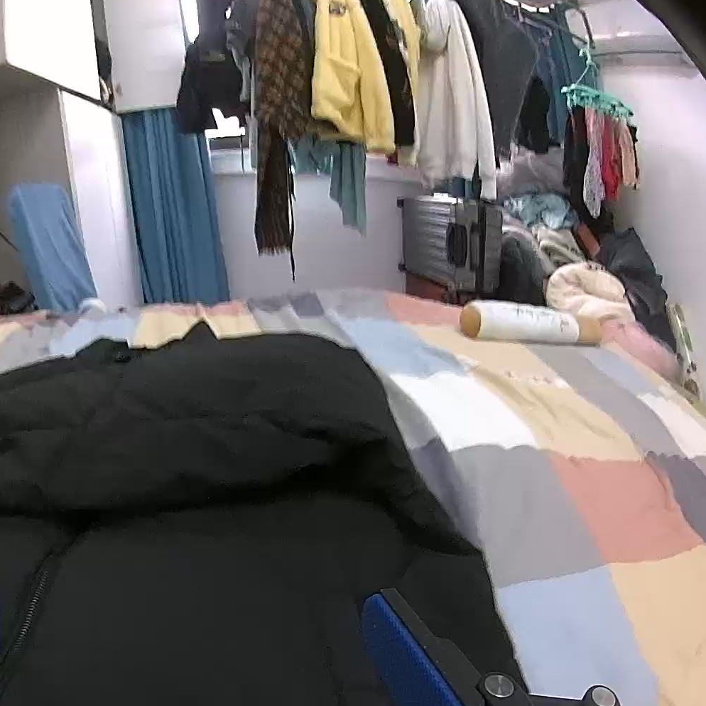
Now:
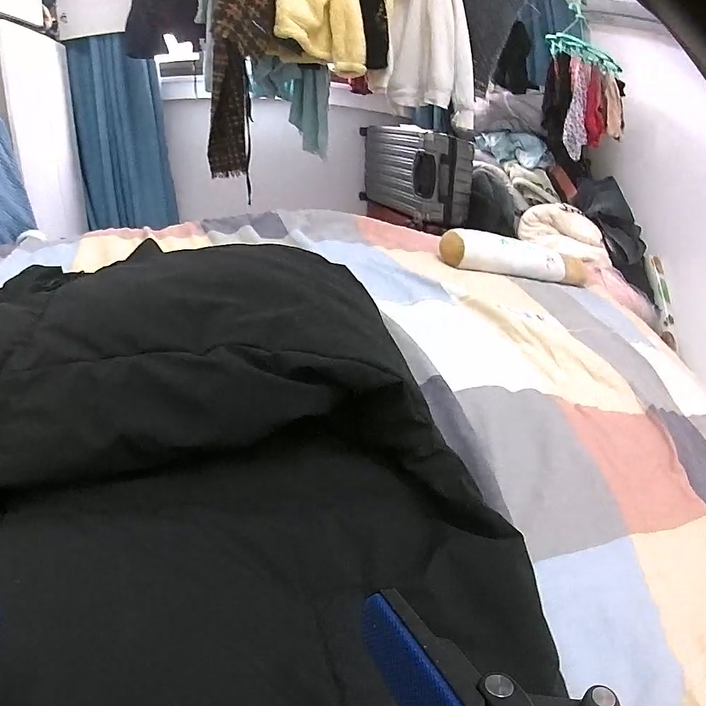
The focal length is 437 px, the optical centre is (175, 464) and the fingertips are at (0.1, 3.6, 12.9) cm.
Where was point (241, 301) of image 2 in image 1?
[270, 379]
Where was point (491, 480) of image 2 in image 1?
[470, 518]
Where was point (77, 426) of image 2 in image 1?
[148, 466]
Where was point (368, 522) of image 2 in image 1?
[359, 545]
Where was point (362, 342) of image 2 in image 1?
[358, 409]
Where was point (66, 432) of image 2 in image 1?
[139, 470]
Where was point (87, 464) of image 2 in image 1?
[152, 494]
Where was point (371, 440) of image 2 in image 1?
[365, 484]
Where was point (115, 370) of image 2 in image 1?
[176, 427]
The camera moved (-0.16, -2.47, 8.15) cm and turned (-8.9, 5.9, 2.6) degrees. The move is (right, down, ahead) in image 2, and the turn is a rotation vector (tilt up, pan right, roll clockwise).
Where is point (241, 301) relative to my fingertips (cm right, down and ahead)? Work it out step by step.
Same point in image 1: (270, 379)
Lens distortion: too large to triangulate
Depth ~ 22.7 cm
Right of the camera ~ 3.6 cm
Down from the camera ~ -9.0 cm
From the fingertips = (right, down, depth) - fingertips = (3.6, -9.0, 22.7) - (0.1, 3.6, 12.9) = (3.5, -12.6, 9.8) cm
Is that point where the fingertips would close? no
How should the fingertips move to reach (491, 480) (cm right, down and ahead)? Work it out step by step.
Same point in image 1: (470, 518)
Lens distortion: large, but it mostly cancels out here
With the camera's turn undone = (470, 518) rotated by (8.9, -5.9, -2.6) degrees = (408, 437)
Shift in x = 408 - 491 = -83 px
Pixels from centre = 408 - 175 = 233 px
Depth = (focal length * move right - pixels from centre * move ahead) / shift = (437 * (-0.16) - 233 * 8.15) / (-83) = (-69.92 - 1898.95) / (-83) = -1968.87 / (-83) = 23.7 cm
Right of the camera ~ 21.2 cm
Down from the camera ~ 1.1 cm
From the fingertips = (right, down, depth) - fingertips = (21.2, 1.1, 23.7) - (0.1, 3.6, 12.9) = (21.1, -2.5, 10.8) cm
Is that point where the fingertips would close? no
